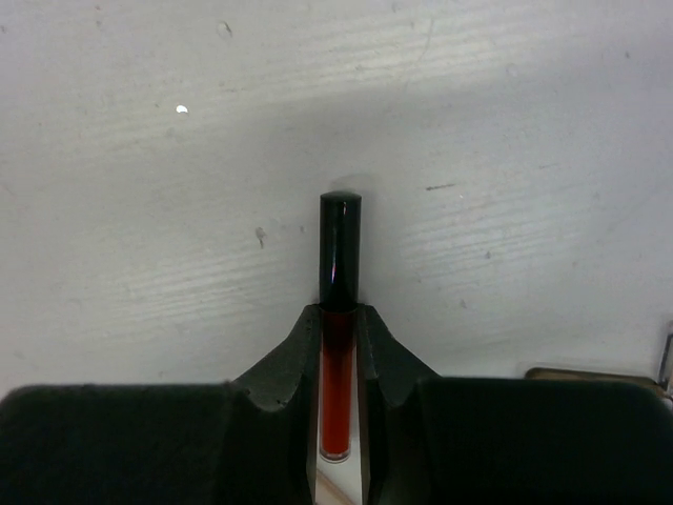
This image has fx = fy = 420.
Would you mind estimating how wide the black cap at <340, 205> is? 1.3 centimetres
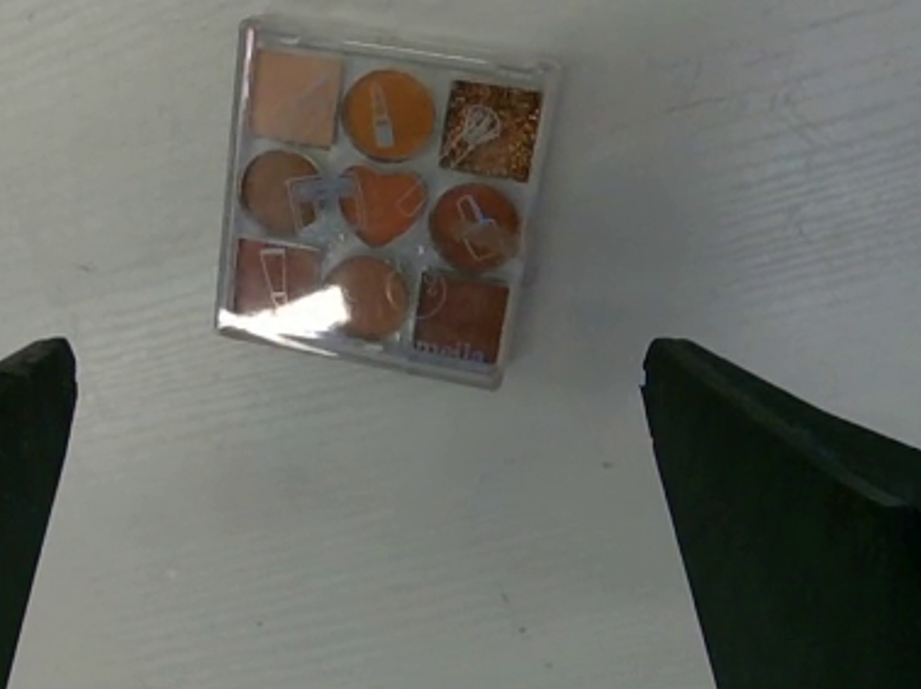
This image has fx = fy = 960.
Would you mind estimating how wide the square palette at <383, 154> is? 6.5 centimetres
